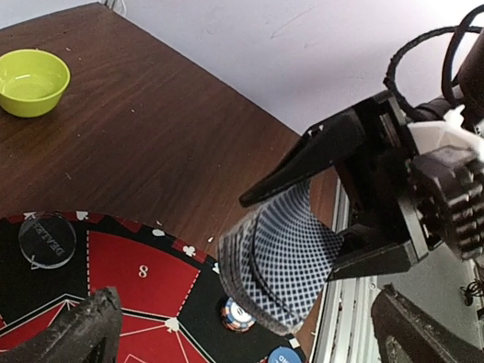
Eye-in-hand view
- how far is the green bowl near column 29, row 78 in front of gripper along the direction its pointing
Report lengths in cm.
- The green bowl near column 29, row 78 is 30.5cm ahead.
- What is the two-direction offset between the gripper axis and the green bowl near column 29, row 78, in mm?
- Move the gripper 314mm left and 29mm up.
